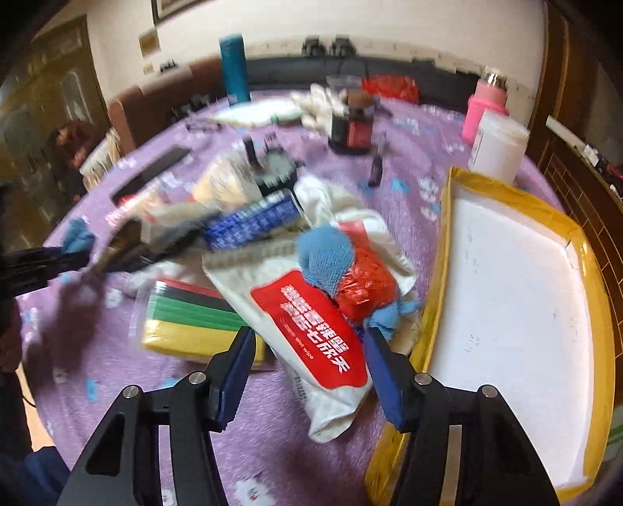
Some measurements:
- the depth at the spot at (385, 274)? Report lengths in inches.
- Approximately 4.8 inches.
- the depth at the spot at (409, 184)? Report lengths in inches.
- Approximately 10.3 inches.
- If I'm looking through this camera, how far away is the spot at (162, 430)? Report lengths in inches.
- Approximately 4.6 inches.
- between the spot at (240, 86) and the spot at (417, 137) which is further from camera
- The spot at (240, 86).
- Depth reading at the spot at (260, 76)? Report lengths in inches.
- Approximately 46.8 inches.
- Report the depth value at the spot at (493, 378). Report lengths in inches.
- Approximately 4.9 inches.
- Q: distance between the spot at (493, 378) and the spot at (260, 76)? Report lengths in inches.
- Approximately 70.1 inches.
